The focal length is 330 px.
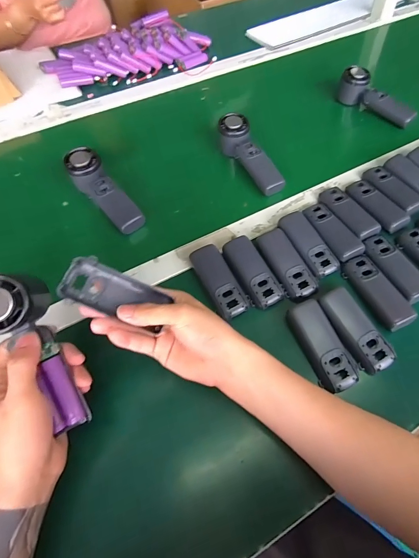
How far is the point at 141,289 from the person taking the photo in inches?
13.84

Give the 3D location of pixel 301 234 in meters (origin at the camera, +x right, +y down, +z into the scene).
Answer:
(0.132, -0.065, 0.451)

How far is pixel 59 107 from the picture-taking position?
2.223 feet

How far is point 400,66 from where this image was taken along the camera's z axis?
46.07 inches

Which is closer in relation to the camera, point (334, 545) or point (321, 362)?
point (321, 362)

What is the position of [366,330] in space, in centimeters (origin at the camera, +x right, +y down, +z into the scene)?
(18.8, 6.0, 37.8)

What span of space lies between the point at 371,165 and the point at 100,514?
0.62 meters

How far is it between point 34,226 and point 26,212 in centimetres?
3.4

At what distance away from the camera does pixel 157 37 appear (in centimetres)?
68.7

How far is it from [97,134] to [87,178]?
1.358ft

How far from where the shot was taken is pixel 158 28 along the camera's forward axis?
705mm

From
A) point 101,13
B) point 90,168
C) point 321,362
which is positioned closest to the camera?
point 321,362

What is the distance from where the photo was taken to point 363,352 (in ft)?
1.21

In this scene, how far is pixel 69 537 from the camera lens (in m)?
0.38

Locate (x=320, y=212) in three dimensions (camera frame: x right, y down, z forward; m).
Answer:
(0.166, -0.102, 0.465)

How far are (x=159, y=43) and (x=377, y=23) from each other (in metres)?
0.57

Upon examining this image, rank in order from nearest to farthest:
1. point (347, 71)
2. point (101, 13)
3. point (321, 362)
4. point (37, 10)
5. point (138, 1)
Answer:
point (321, 362), point (347, 71), point (37, 10), point (101, 13), point (138, 1)

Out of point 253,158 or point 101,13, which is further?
point 101,13

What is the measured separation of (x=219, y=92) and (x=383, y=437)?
0.90 meters

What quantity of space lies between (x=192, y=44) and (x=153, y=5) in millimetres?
651

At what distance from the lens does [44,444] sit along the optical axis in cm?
31.9

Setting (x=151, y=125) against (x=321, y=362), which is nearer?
(x=321, y=362)

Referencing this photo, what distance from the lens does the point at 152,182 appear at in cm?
96.1
